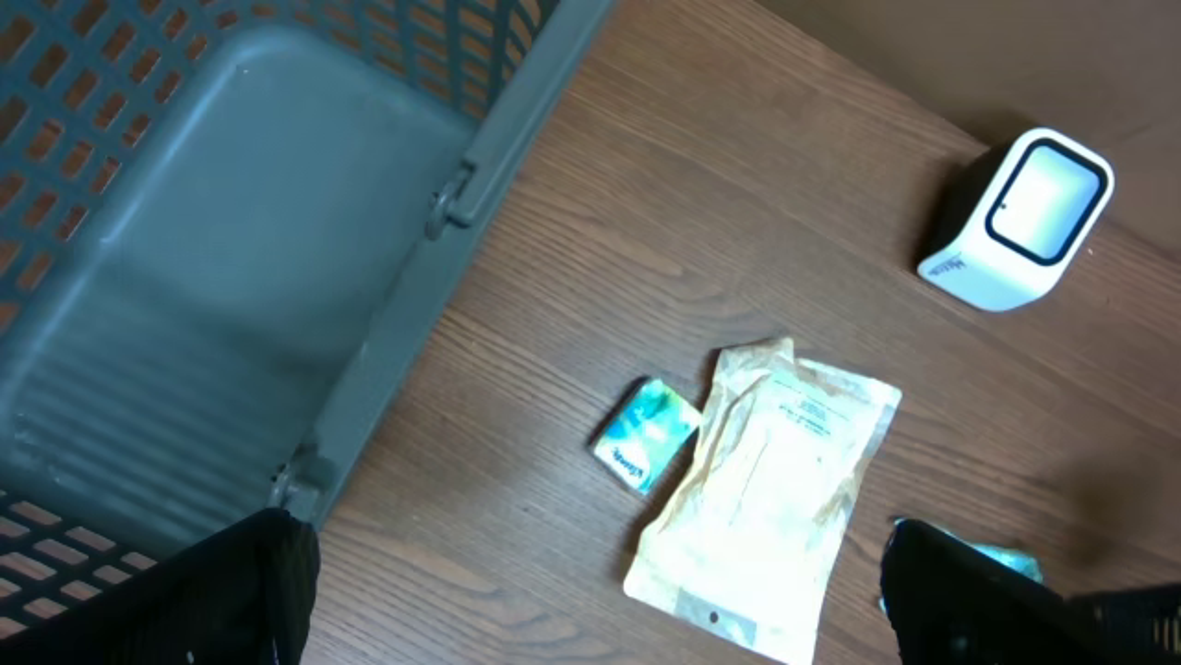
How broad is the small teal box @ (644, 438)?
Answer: 5.1 cm.
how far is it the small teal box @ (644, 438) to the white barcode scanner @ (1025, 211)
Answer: 34.4 cm.
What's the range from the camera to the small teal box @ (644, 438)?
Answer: 43.7 cm.
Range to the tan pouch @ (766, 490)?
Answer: 43.9 cm.
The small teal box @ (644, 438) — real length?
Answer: 7.3 cm.
